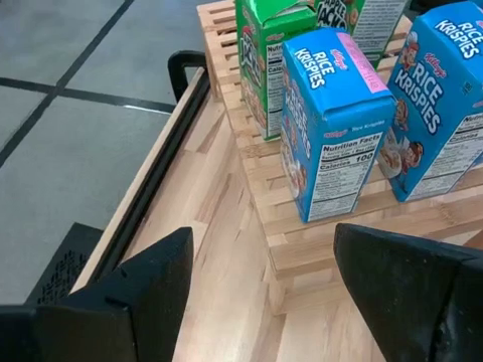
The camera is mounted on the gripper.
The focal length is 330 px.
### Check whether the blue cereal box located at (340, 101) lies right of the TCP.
Yes

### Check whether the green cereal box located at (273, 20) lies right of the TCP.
Yes

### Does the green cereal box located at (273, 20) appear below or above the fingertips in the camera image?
The green cereal box located at (273, 20) appears above the fingertips in the camera image.

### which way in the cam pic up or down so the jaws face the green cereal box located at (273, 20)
To face the green cereal box located at (273, 20) head-on, the arm should shift in its camera frame up.

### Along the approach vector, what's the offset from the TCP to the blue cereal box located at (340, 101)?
Along the gripper's pointing direction, the blue cereal box located at (340, 101) lies ahead of the fingertips by 2.7in.

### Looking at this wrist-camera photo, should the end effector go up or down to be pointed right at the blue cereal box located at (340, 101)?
To point right at the blue cereal box located at (340, 101), the image-frame shift for the gripper is up.

